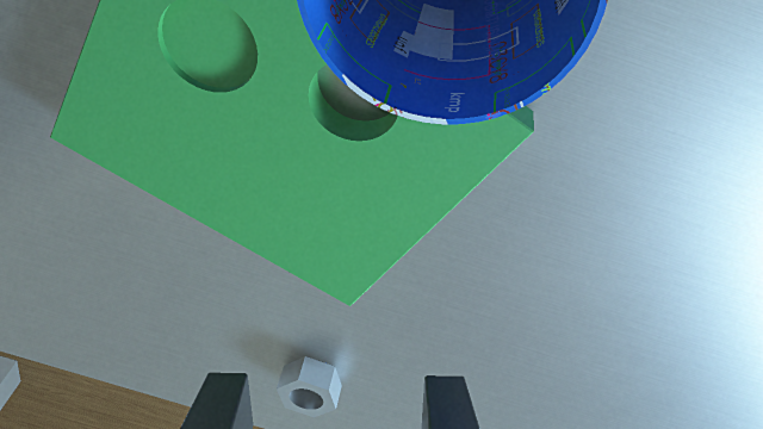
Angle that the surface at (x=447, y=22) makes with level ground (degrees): 81 deg
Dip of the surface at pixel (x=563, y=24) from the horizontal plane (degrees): 87 deg
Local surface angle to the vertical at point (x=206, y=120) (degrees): 90 deg
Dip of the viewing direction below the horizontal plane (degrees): 49 deg
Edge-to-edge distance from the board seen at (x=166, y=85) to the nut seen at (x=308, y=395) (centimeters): 6cm
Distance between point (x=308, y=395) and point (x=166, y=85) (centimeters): 17cm
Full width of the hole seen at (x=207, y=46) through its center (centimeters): 3cm
